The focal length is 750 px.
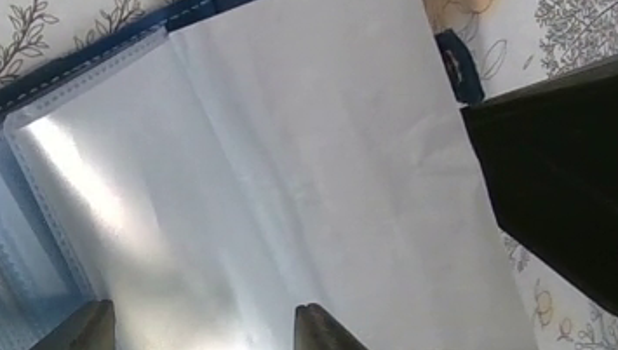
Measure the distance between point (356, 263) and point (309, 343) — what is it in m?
0.056

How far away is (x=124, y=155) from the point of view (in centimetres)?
14.7

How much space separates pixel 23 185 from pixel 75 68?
39 millimetres

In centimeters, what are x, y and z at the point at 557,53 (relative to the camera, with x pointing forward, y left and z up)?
(31.1, -9.6, 4.7)

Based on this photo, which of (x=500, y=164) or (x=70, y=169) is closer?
(x=70, y=169)

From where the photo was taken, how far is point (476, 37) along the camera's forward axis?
273 millimetres

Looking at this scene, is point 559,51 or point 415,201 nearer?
point 415,201

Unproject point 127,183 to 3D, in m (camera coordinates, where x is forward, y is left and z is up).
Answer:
(0.148, 0.037, -0.002)

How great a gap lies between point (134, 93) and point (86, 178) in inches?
0.83

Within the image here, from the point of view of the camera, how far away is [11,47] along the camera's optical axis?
156 mm

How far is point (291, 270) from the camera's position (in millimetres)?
180

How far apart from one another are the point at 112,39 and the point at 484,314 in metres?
0.107

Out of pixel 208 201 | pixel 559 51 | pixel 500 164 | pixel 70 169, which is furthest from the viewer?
pixel 559 51

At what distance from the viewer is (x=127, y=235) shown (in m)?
0.148

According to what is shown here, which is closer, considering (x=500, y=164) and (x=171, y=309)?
(x=171, y=309)

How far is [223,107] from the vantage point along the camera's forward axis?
0.170m

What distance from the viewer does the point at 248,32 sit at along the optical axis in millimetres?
170

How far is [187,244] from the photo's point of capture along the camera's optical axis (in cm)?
15.9

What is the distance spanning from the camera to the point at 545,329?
29.9cm

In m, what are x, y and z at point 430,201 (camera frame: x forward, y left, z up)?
(0.174, -0.027, -0.006)

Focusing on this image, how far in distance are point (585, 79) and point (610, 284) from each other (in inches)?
2.03

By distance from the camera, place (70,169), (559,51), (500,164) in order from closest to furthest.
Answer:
1. (70,169)
2. (500,164)
3. (559,51)
